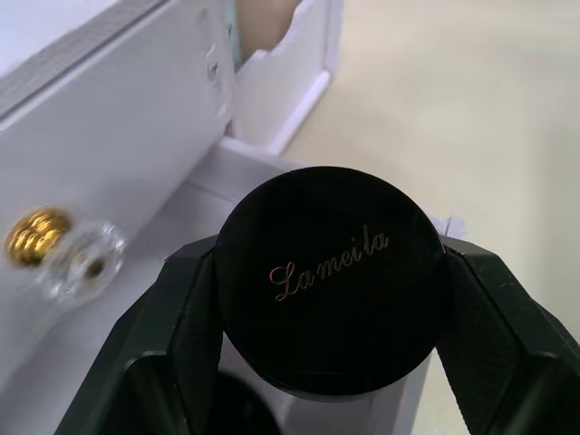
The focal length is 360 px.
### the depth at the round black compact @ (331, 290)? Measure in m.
0.08 meters.

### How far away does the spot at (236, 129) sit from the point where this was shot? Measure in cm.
14 centimeters.

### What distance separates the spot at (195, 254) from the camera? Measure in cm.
8 centimeters.

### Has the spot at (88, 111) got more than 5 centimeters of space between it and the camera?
Yes.

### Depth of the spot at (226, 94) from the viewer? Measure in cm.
12 centimeters.

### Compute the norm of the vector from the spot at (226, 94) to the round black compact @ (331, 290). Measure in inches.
3 inches.

